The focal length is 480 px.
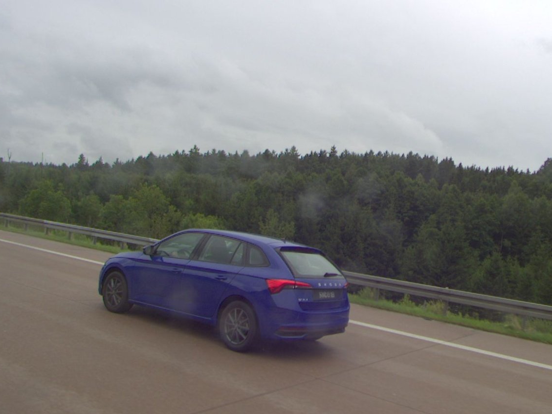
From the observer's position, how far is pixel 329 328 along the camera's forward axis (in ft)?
17.6

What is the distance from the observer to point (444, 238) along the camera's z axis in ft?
184

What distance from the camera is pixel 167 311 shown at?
6.93 meters

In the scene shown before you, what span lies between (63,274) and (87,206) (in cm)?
6463

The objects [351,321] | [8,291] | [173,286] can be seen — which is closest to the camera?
[351,321]

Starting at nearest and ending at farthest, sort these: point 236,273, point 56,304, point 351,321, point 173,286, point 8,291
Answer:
point 351,321
point 236,273
point 173,286
point 56,304
point 8,291

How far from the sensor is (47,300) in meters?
8.29

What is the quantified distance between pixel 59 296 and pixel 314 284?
520cm

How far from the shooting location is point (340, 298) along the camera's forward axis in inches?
207

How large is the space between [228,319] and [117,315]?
7.35ft

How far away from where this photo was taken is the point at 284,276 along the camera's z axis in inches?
230

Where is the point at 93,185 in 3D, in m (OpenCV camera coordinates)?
(-29.47, -3.10, 85.11)

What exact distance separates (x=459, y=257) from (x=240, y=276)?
56064 millimetres

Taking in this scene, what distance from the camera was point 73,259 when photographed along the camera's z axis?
1546cm

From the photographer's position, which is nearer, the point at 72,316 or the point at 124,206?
the point at 72,316

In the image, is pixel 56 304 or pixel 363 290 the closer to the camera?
pixel 363 290

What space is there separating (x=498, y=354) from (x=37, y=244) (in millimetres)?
17266

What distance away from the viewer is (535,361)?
7.43m

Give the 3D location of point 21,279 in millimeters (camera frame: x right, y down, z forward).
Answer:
(-4858, 1388, 10119)

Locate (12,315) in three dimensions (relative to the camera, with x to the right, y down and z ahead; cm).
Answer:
(-343, 140, 690)

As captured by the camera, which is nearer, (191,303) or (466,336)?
(191,303)

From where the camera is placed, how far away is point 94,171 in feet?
279

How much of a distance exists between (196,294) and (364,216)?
57.0 metres
